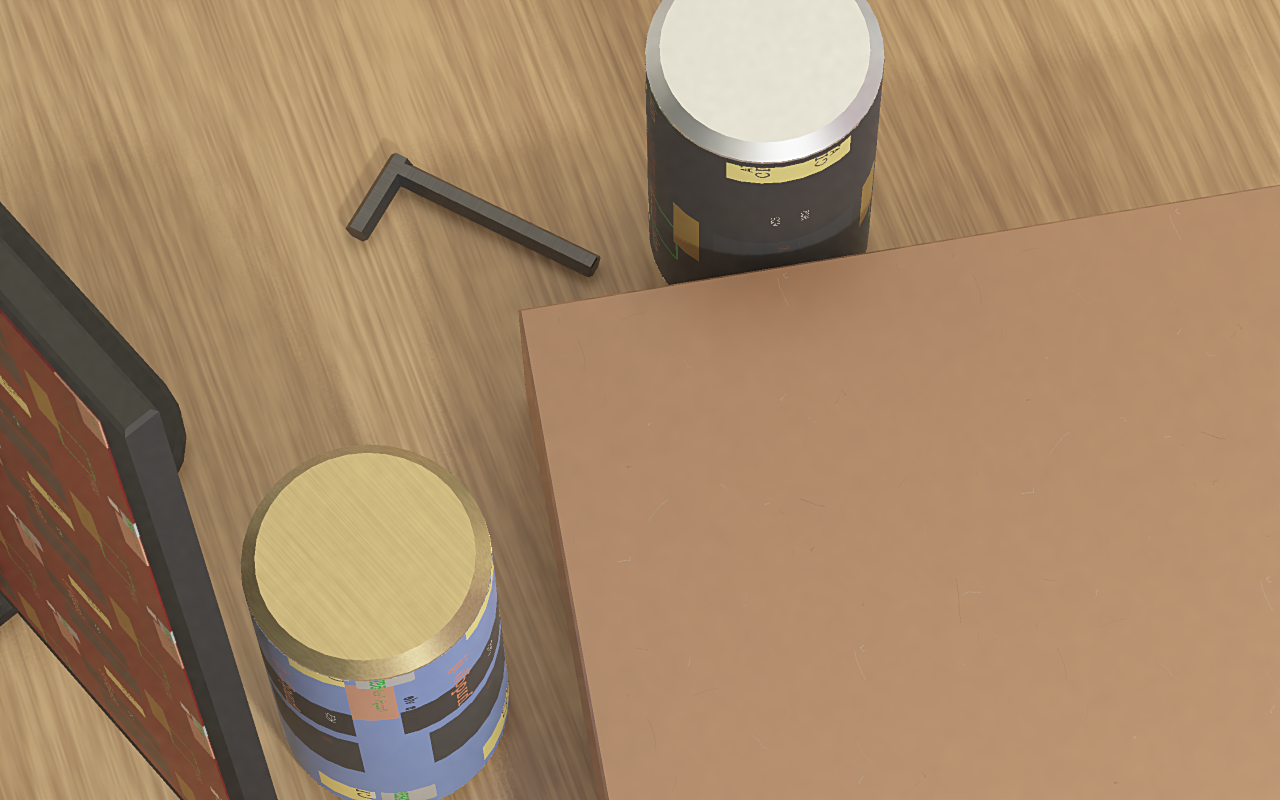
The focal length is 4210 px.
<question>Is the camera more than 3 meters away from the hex key near (466,208)? (Y/N)</question>
<answer>N</answer>
<question>Need depth of the can near (760,133) from the camera. Answer in m.</question>
<answer>1.15 meters</answer>
<question>What's the length of the vector from point (470,614) to the can near (760,133), in m?</question>
<answer>0.16 meters</answer>
<question>What's the spatial distance between point (514,284) and point (833,455), in m?</question>
<answer>0.14 meters</answer>
